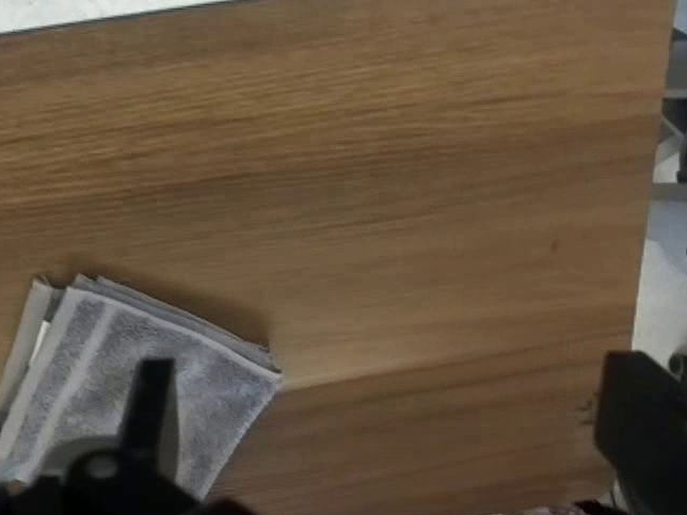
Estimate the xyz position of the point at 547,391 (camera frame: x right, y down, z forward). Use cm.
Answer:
(16.1, 10.7, 63.6)

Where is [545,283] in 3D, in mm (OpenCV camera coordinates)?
(147, 20, 593)

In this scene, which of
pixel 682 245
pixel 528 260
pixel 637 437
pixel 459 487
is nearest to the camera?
pixel 637 437

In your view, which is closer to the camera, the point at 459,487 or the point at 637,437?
the point at 637,437

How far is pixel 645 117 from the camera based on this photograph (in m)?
0.550

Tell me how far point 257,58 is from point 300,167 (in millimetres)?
76

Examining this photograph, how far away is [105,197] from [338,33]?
182 millimetres

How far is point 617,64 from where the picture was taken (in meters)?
0.530

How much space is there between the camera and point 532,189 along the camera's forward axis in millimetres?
558

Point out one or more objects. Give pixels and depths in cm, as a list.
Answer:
- grey towel (115, 347): 53.2 cm
- brown desk (376, 182): 53.5 cm

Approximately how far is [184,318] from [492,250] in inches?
8.81

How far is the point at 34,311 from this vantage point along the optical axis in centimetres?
52.3

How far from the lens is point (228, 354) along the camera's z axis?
1.749 feet

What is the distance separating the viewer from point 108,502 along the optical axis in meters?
0.100

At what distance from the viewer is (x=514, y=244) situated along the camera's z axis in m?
0.574

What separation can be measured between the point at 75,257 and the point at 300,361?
0.181m

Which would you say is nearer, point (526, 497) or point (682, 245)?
point (526, 497)

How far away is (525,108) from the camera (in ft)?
1.744
